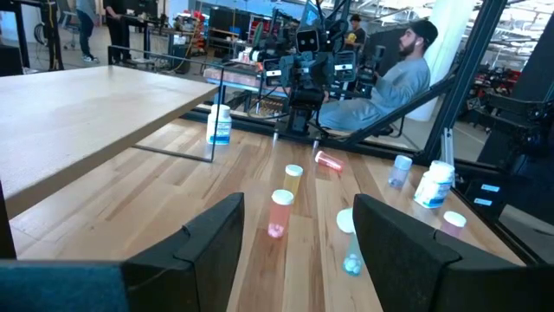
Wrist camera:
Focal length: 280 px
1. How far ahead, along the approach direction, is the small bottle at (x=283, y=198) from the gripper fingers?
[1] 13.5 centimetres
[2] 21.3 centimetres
2
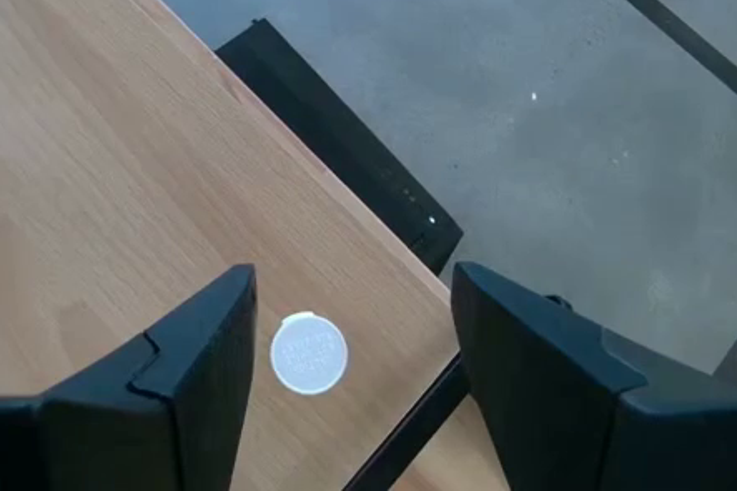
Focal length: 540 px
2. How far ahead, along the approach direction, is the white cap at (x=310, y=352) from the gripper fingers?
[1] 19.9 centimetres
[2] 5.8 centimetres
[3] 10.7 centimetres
3
